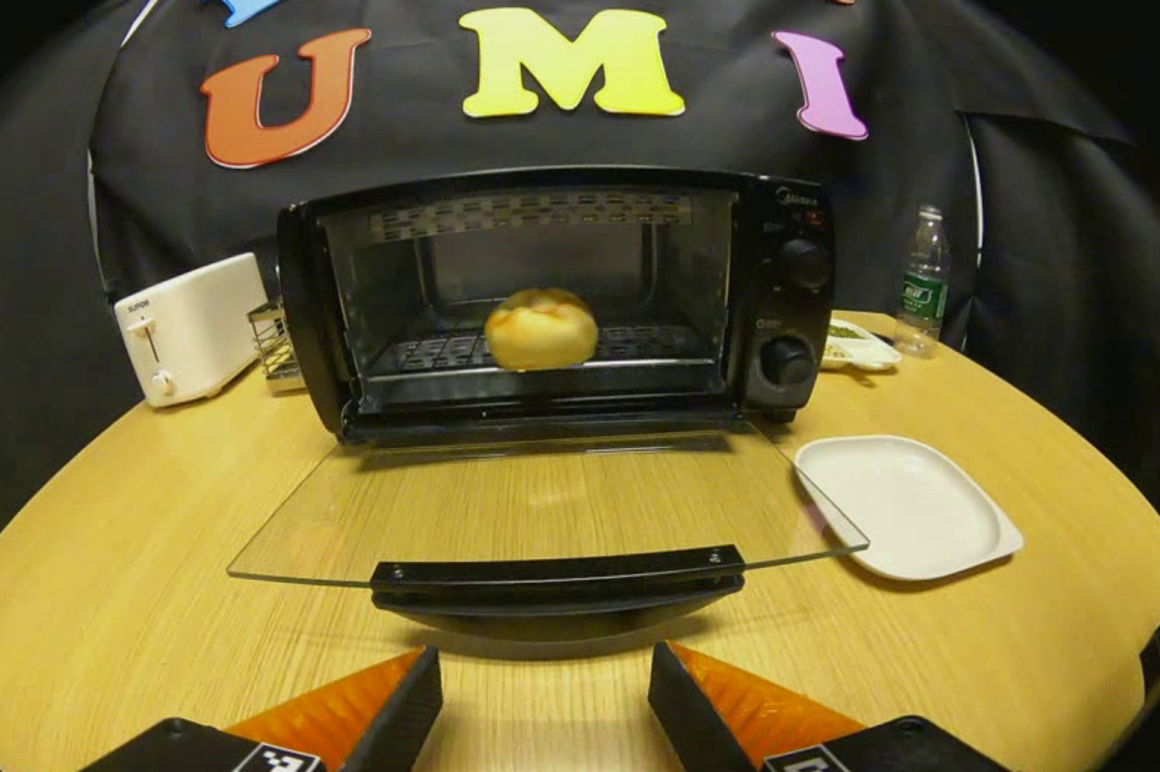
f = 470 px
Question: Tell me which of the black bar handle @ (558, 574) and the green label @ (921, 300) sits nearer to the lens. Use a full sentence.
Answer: From the camera's viewpoint, the closer of the black bar handle @ (558, 574) and the green label @ (921, 300) is the black bar handle.

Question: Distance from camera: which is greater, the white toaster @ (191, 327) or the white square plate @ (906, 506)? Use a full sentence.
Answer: Of the two, the white toaster @ (191, 327) and the white square plate @ (906, 506), the farther is the white toaster.

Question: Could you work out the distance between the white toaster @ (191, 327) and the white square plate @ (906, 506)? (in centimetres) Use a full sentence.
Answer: The vector from the white toaster @ (191, 327) to the white square plate @ (906, 506) has a length of 61.3 cm.

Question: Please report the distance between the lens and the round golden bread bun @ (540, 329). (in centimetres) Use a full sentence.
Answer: The round golden bread bun @ (540, 329) is at a depth of 25.2 cm.

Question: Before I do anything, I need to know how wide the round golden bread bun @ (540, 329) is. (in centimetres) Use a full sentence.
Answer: The width across the round golden bread bun @ (540, 329) works out to 6.5 cm.

